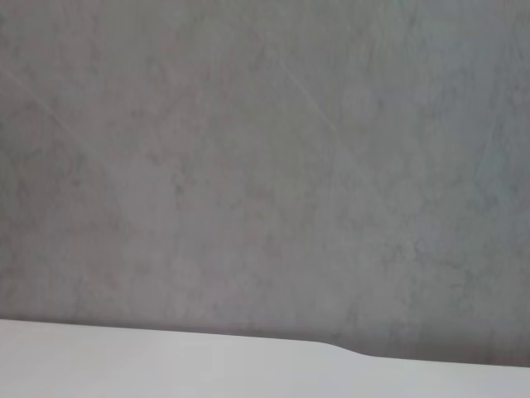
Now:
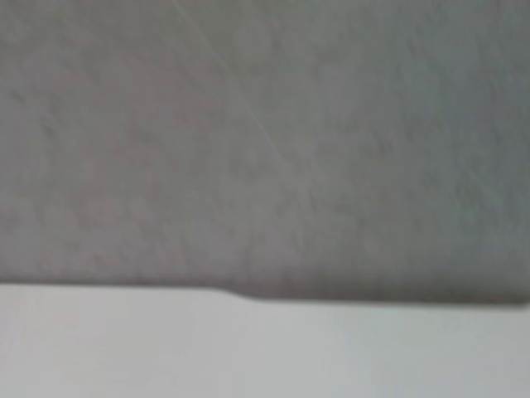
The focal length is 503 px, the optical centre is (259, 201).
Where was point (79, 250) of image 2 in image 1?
[198, 298]
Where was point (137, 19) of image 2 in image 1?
[259, 92]
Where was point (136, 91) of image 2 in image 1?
[255, 154]
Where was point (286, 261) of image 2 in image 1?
[391, 316]
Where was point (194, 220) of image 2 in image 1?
[303, 272]
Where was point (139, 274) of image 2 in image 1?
[251, 323]
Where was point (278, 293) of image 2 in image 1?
[384, 349]
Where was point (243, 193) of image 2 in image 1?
[349, 247]
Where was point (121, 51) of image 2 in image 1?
[244, 119]
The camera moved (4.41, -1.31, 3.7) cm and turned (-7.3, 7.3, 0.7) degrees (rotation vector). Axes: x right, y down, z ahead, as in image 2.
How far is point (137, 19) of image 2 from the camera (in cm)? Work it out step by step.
Same point in image 1: (259, 92)
Lens distortion: small
With the camera's turn undone = (259, 92) rotated by (7.3, -7.3, -0.7) degrees = (191, 22)
Disparity in x = 191 − 137 = 54 px
Pixels from centre = 191 − 259 = -68 px
Depth = (focal length × move right − pixels from centre × move ahead) ÷ disparity = (503 × 4.41 − (-68) × 3.7) ÷ 54 = (2218.23 − (-251.6)) ÷ 54 = 2469.83 ÷ 54 = 45.7 cm
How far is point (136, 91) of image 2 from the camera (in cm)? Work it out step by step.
Same point in image 1: (255, 154)
Lens distortion: small
With the camera's turn undone = (255, 154) rotated by (7.3, -7.3, -0.7) degrees = (189, 88)
Disparity in x = 189 − 136 = 53 px
Pixels from centre = 189 − 259 = -70 px
Depth = (focal length × move right − pixels from centre × move ahead) ÷ disparity = (503 × 4.41 − (-70) × 3.7) ÷ 53 = (2218.23 − (-259)) ÷ 53 = 2477.23 ÷ 53 = 46.7 cm
